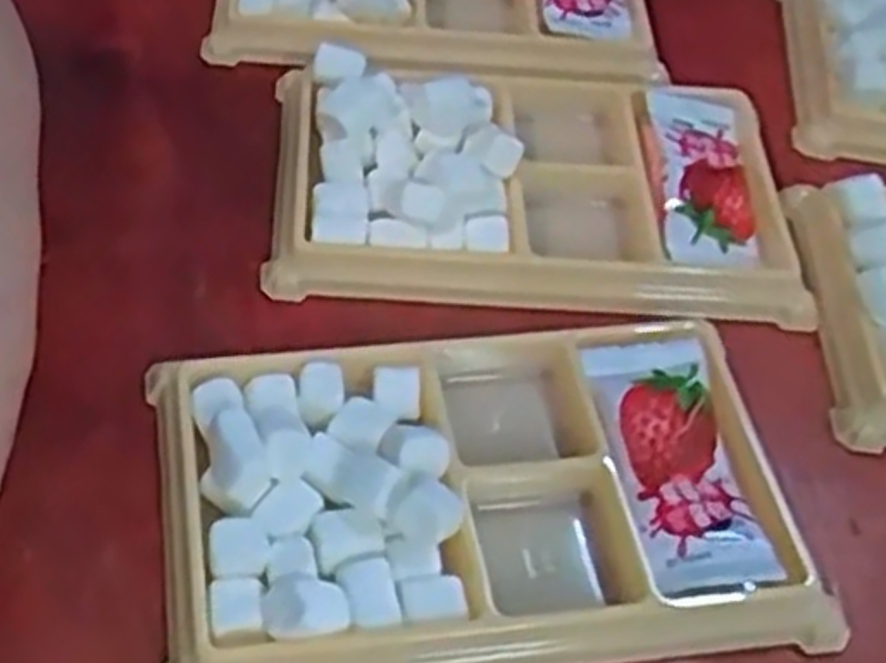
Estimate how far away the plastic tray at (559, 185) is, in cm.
31.3
